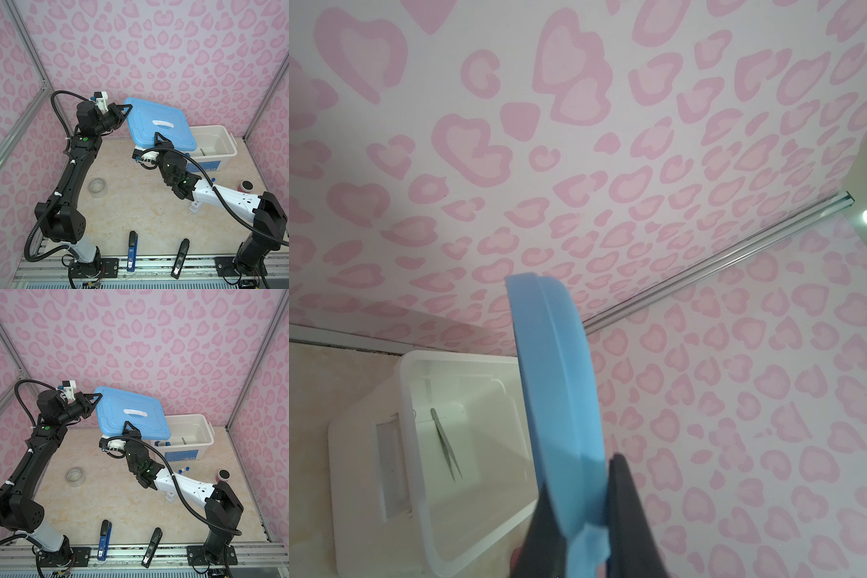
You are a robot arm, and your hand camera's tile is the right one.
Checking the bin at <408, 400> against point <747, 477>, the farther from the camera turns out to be point <747, 477>.
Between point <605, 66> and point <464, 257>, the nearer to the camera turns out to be point <605, 66>.
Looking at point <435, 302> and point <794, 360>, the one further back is point <794, 360>.
